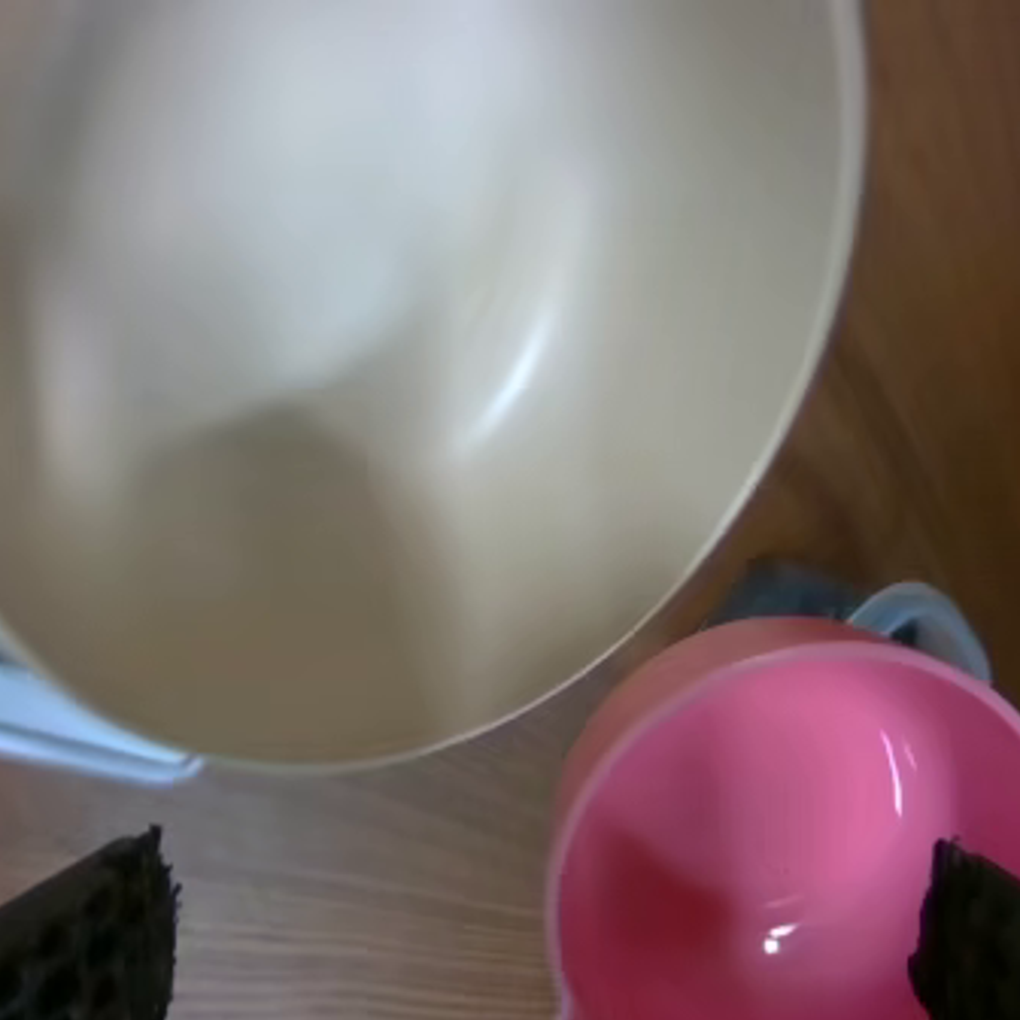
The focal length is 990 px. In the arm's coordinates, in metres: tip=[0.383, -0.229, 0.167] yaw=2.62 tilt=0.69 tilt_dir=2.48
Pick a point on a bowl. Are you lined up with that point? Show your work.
Bowl: at (356, 274)
Going straight down, the gripper lands at: (108, 440)
Offset right in the image: about 0.056 m
Offset up in the image: about 0.021 m
Image right, in the arm's axes = (cos(yaw), sin(yaw)) = (cos(2.62), sin(2.62)) = (-0.867, 0.498)
Image up, in the arm's axes = (-sin(yaw), cos(yaw)) = (-0.498, -0.867)
Move = offset right * image right + offset up * image up = 0.056 * (-0.867, 0.498) + 0.021 * (-0.498, -0.867) = (-0.059, 0.010) m
New position = tip + move = (0.383, -0.229) + (-0.059, 0.010) = (0.324, -0.219) m
Distance to move = sqrt((-0.059)^2 + 0.010^2) = 0.060 m
Lined up (within 0.02 m)? 0.060 >= 0.02, so no
